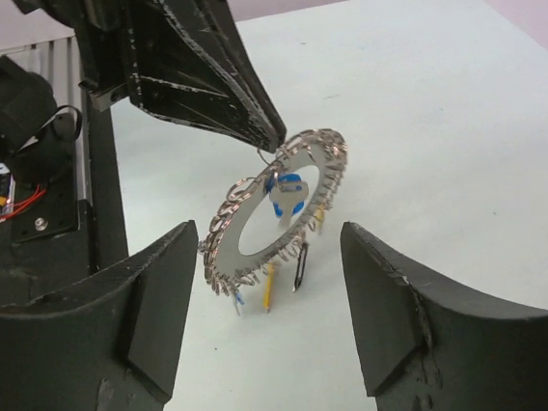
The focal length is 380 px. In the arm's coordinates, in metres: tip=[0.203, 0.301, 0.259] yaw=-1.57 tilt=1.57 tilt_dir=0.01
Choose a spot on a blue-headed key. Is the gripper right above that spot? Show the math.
Blue-headed key: pixel (287, 188)
Where the gripper would land: (276, 376)
Error right in the picture ~ 0.009 m
Error up in the picture ~ 0.066 m
Picture right, in the arm's axes = (cos(yaw), sin(yaw)) = (cos(-1.57), sin(-1.57)) = (0.001, -1.000)
Picture up, in the arm's axes = (-sin(yaw), cos(yaw)) = (1.000, 0.001)
Move = error right * picture right + error up * picture up = 0.009 * (0.001, -1.000) + 0.066 * (1.000, 0.001) = (0.066, -0.009) m
Target = tip + move = (0.203, 0.301) + (0.066, -0.009) = (0.269, 0.292) m
Length of the move = sqrt(0.066**2 + (-0.009)**2) = 0.067 m
Lined up (within 0.02 m)? 0.067 >= 0.02, so no
